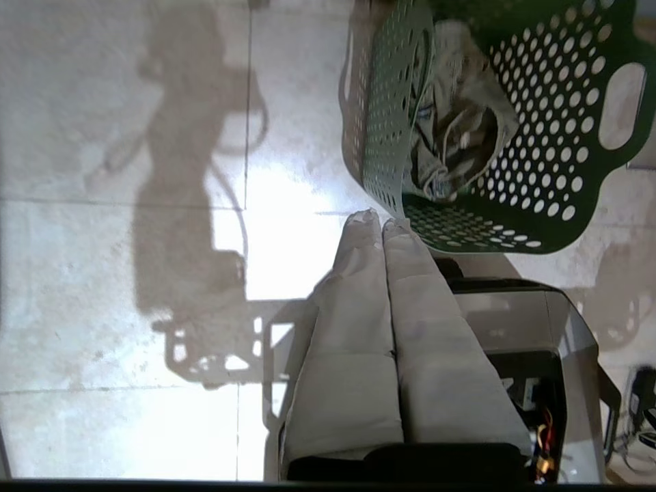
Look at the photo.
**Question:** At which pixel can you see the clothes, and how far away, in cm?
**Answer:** [456, 129], 75.9 cm

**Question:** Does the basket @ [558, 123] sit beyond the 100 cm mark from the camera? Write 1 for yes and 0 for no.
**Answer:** 0

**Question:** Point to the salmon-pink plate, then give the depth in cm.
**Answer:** I'd need a view that shows the salmon-pink plate, and this one doesn't.

